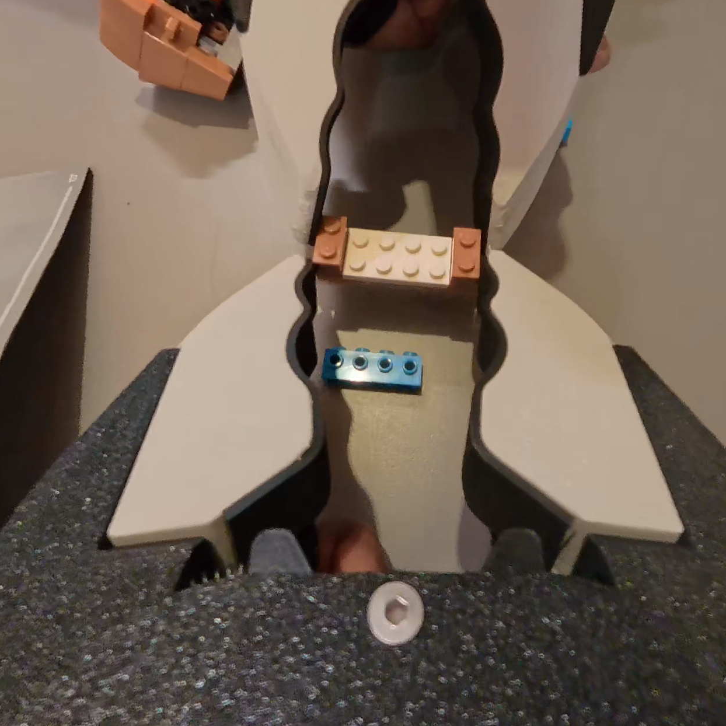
How far is the surface at (159,262) from the surface at (91,362)?
[A] 1.6 inches [B] 1.0 inches
Answer:
A
Please tell me the depth of the surface at (524,506) as seen from the camera.
[A] 2.7 inches [B] 1.4 inches
Answer:
A
How much more distant from the viewpoint is the surface at (159,262) than the surface at (513,618)?
[A] 10.6 inches [B] 4.9 inches [C] 22.8 inches
Answer:
B
How far away does the surface at (91,362) sit from the point where this was shot?
[A] 3.3 inches [B] 4.7 inches [C] 6.7 inches
Answer:
C
does the surface at (124,123) exceed 10 inches in distance from the camera
[A] No [B] Yes
Answer:
A
How far is the surface at (56,174) away from the surface at (28,310)?
[A] 1.1 inches [B] 2.2 inches [C] 0.3 inches [D] 0.6 inches
Answer:
B
depth from camera for the surface at (56,174)
[A] 4.3 inches [B] 2.5 inches [C] 7.3 inches [D] 1.5 inches
Answer:
C
